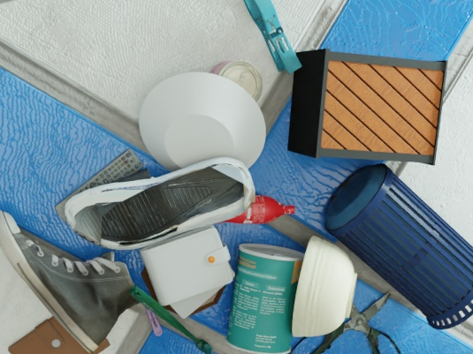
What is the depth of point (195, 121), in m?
1.080
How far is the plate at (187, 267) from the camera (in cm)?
119.5
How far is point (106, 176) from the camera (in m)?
1.131
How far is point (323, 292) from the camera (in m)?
1.142
